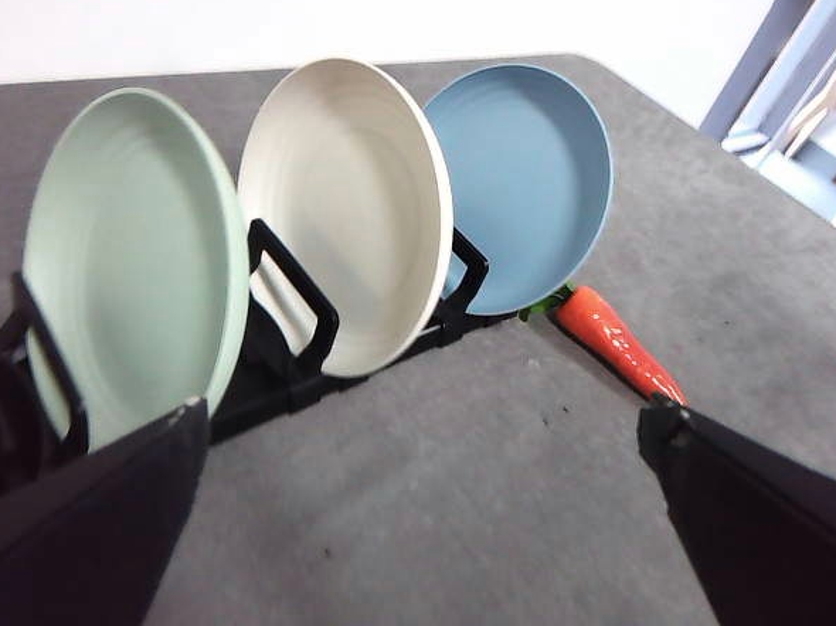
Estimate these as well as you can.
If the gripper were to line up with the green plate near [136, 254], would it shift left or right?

left

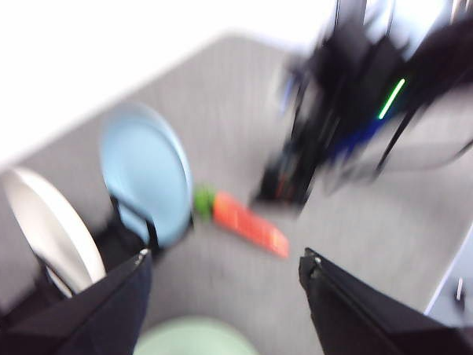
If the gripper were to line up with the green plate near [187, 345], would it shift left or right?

left

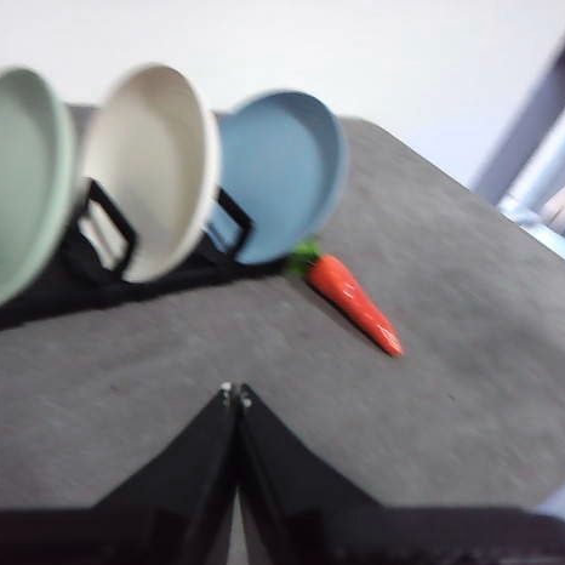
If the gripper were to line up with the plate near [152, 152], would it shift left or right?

left

